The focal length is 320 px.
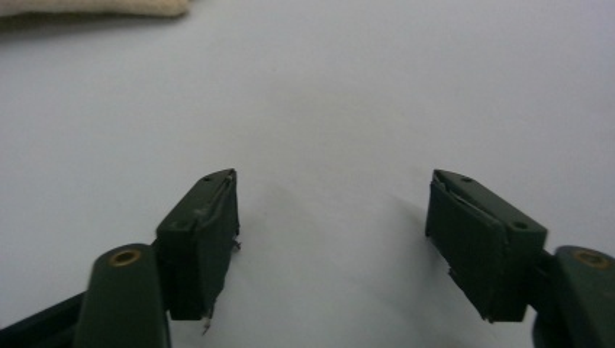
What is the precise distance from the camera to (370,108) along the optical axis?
138 millimetres

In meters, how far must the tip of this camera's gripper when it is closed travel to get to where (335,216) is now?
0.009

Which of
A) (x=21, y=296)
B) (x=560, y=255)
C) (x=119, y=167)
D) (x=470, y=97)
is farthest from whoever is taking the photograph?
(x=470, y=97)

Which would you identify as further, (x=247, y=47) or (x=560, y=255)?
(x=247, y=47)

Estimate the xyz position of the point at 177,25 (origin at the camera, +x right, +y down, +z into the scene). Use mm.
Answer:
(-67, -77, 163)

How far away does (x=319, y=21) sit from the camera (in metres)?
0.17

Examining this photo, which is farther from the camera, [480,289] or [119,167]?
[119,167]

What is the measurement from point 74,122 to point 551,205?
19.3 centimetres

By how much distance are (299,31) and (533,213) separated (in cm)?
13.4

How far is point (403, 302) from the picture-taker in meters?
0.10

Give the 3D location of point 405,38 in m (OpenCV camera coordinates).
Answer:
(0.051, -0.071, 0.164)

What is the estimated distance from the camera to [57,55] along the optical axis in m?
0.15

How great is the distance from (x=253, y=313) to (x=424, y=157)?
0.284ft

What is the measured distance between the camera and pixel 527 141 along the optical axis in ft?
0.44

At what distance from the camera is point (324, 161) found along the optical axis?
4.88 inches

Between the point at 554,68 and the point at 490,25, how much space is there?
0.134 ft

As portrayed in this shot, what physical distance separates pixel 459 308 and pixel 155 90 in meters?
0.15

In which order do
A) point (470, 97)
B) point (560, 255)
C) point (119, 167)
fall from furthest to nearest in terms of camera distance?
point (470, 97) → point (119, 167) → point (560, 255)

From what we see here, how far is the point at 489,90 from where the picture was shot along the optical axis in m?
0.15

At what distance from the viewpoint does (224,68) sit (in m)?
0.15

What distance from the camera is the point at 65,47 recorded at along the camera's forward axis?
0.15m

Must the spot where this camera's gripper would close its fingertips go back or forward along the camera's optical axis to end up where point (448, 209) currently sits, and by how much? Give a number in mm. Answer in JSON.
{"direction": "back", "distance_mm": 29}

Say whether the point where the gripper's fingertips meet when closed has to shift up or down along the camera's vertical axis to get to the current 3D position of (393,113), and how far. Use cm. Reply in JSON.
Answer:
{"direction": "up", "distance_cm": 3.3}

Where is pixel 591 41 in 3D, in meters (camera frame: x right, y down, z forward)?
(0.156, -0.073, 0.173)

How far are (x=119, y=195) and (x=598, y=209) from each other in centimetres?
18.0

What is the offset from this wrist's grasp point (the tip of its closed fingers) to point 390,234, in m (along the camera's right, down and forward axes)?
(0.021, 0.015, -0.001)

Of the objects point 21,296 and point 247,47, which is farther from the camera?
point 247,47
